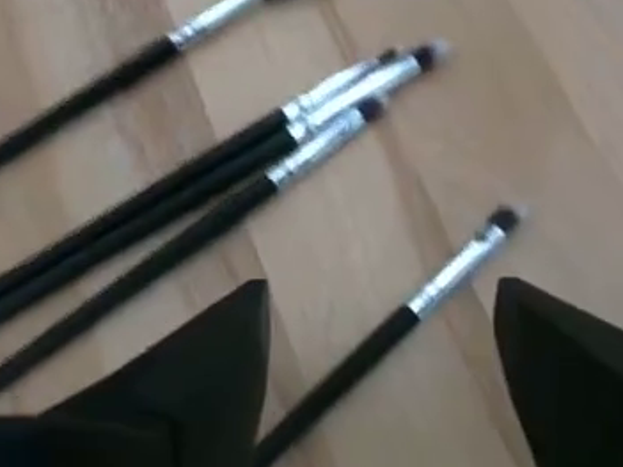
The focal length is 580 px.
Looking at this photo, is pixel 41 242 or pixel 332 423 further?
pixel 41 242

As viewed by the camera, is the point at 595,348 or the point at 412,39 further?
the point at 412,39

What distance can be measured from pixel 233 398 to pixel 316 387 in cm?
6.3

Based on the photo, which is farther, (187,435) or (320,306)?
(320,306)

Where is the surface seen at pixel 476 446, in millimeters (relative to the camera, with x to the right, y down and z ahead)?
(38, 48, 132)

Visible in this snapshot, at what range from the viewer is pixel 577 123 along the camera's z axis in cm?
14.9

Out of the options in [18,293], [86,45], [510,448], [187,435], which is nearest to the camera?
[187,435]

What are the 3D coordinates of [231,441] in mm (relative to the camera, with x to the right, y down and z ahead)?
(-11, 28, 79)

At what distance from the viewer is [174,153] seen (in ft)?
0.528

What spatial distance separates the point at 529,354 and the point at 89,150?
130 mm

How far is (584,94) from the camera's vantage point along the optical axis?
0.494 feet

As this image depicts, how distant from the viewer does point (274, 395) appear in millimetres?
141

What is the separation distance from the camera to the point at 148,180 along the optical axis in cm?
16.0

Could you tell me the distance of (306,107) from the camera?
158mm

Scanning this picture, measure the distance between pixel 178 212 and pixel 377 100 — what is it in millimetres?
62

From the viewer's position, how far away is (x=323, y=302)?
0.476 ft

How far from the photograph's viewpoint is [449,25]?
161 millimetres

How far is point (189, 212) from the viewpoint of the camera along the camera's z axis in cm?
15.6

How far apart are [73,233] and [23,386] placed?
4.0 centimetres

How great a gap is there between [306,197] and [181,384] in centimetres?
9.2

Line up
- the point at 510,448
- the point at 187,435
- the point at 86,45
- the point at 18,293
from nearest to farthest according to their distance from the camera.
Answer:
the point at 187,435, the point at 510,448, the point at 18,293, the point at 86,45

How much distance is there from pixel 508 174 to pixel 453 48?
4.0 cm

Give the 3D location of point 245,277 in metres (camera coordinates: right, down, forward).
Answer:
(-0.017, 0.011, 0.149)
